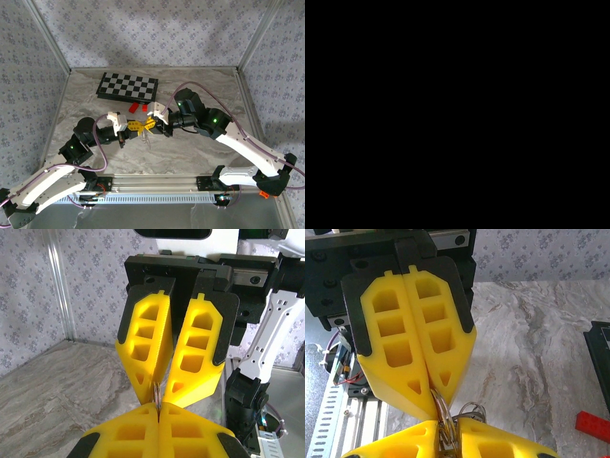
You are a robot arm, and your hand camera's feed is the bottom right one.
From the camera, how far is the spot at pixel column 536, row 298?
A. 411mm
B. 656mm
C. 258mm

B.

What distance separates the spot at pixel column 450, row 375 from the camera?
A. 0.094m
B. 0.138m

A.

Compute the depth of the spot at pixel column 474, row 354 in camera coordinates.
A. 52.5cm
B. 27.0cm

A.

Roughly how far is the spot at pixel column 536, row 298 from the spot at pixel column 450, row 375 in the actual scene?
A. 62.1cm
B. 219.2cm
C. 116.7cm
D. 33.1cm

A.

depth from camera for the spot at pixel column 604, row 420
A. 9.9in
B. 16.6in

B.

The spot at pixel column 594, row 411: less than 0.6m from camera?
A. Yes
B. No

A.

